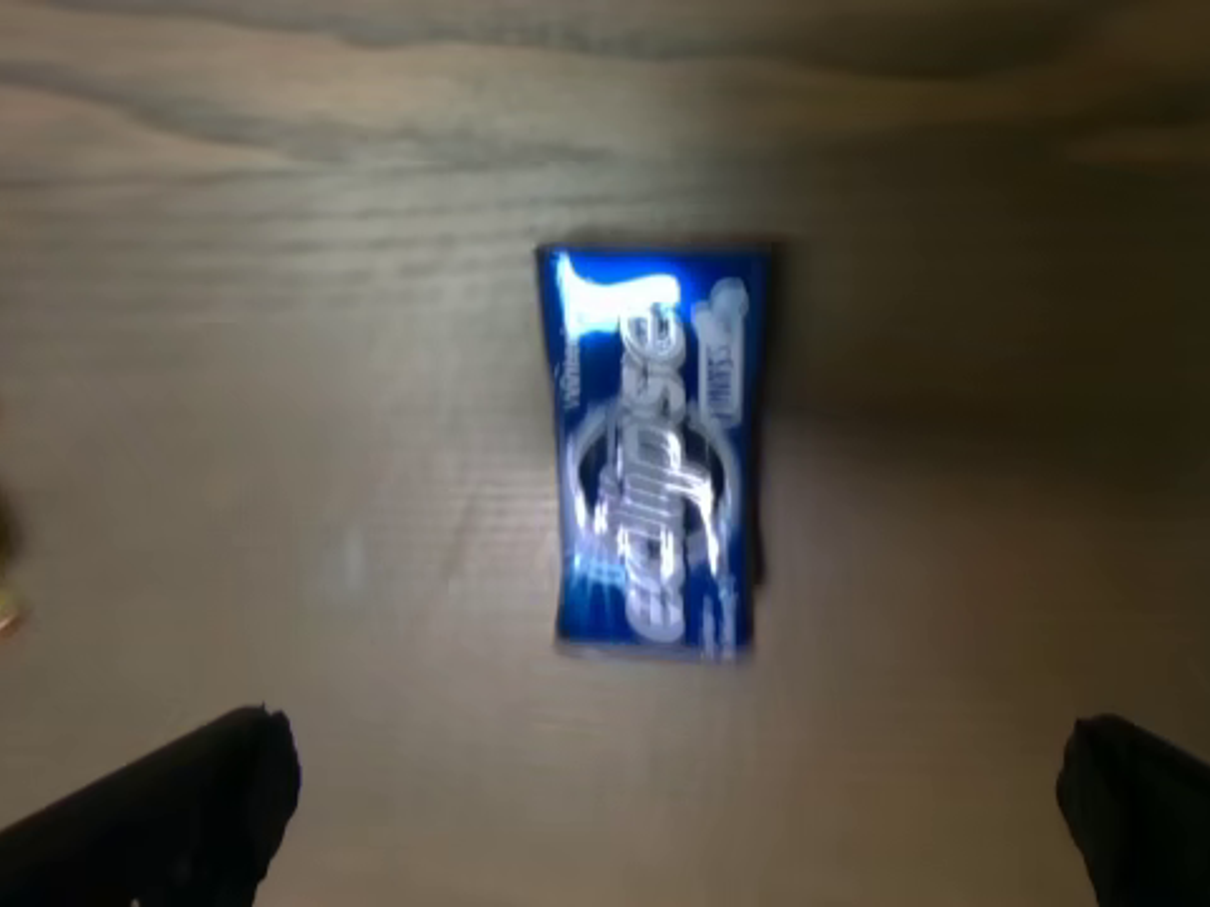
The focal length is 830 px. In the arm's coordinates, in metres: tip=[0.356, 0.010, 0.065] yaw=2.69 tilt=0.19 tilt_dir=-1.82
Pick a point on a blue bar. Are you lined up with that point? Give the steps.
Blue bar: pixel (654, 454)
Where the gripper would land: (703, 536)
Offset right in the image ≈ -0.009 m
Offset up in the image ≈ 0.016 m
Image right, in the arm's axes = (cos(yaw), sin(yaw)) = (cos(2.69), sin(2.69)) = (-0.900, 0.436)
Image up, in the arm's axes = (-sin(yaw), cos(yaw)) = (-0.436, -0.900)
Move = offset right × image right + offset up × image up = -0.009 × (-0.900, 0.436) + 0.016 × (-0.436, -0.900) = (0.001, -0.018) m
New position = tip + move = (0.356, 0.010) + (0.001, -0.018) = (0.357, -0.008) m
Distance to move = √(0.001² + (-0.018)²) = 0.018 m
Lined up (within 0.02 m)? 0.018 < 0.02, so yes
